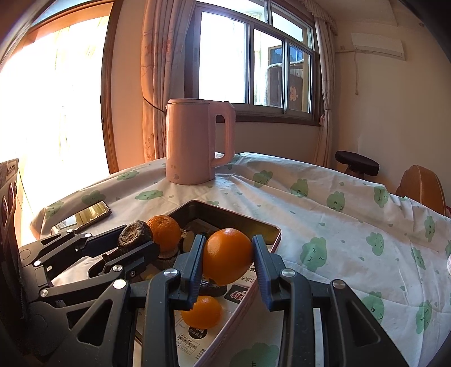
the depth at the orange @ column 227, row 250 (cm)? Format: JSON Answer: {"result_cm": 10}
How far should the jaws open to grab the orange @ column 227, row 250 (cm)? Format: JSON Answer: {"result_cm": 3}
